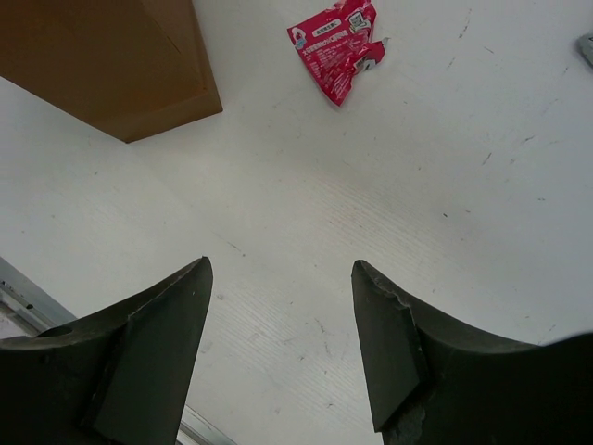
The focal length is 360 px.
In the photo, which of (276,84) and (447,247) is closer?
(447,247)

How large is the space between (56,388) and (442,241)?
1.130ft

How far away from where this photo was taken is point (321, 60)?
0.369 meters

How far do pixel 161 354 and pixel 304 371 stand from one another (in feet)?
0.912

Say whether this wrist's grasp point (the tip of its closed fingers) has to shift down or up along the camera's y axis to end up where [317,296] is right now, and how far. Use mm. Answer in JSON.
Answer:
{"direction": "down", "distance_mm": 50}

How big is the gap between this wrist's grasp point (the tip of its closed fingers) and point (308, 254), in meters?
0.211

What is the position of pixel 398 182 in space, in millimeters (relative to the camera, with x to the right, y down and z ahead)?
(101, -45, 358)

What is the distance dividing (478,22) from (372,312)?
14.90 inches

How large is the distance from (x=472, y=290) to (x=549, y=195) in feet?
0.390

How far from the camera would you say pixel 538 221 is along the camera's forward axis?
344 millimetres

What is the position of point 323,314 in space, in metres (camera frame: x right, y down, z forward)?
(0.026, 0.084, 0.353)

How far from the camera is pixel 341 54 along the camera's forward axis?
1.176 ft

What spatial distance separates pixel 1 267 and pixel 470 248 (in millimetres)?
488

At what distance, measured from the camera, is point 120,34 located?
234 millimetres

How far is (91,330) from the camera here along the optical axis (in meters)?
0.076

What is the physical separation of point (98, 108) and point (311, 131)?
0.637 feet

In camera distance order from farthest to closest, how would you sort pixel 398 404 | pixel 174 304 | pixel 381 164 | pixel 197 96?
pixel 381 164 > pixel 197 96 > pixel 174 304 > pixel 398 404

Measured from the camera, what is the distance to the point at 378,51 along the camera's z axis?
1.136 feet

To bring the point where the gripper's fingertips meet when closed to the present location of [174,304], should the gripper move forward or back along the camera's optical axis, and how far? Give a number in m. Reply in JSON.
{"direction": "back", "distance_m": 0.044}

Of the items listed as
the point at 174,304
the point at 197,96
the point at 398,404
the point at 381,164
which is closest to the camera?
the point at 398,404

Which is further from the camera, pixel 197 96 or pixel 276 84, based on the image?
pixel 276 84

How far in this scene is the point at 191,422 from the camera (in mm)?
357

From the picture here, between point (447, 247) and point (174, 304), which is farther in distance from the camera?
point (447, 247)

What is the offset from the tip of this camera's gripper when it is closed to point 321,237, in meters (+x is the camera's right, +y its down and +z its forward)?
(0.030, -0.007, 0.211)

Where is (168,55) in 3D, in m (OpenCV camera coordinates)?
(-0.095, -0.128, 0.267)

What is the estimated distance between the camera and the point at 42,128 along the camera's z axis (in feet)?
1.297

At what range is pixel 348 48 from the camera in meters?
0.353
